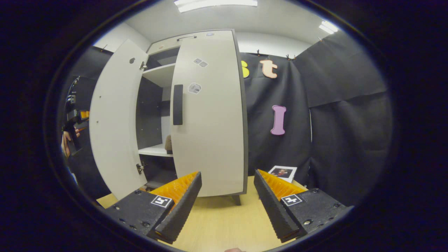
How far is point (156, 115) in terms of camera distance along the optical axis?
614 mm

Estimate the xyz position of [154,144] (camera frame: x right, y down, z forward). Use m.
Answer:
(-0.422, 0.111, 0.569)

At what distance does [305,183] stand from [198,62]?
1510 mm

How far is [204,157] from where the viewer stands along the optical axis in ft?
1.18

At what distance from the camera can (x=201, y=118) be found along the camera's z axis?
1.172 feet

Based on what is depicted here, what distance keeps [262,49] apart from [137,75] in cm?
130.3

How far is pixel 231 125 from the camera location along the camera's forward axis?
0.38 m

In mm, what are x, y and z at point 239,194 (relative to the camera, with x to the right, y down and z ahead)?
(64, 308, 391)

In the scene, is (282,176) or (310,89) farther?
(310,89)

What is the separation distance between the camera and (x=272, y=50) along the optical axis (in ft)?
3.09

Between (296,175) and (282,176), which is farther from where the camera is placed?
(296,175)

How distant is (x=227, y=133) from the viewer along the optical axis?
1.235 ft

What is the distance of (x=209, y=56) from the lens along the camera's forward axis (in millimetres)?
360

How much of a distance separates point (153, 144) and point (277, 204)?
0.68 metres

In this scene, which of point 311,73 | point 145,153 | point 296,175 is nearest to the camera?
point 145,153

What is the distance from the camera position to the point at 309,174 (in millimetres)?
848

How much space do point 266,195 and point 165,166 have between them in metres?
0.74
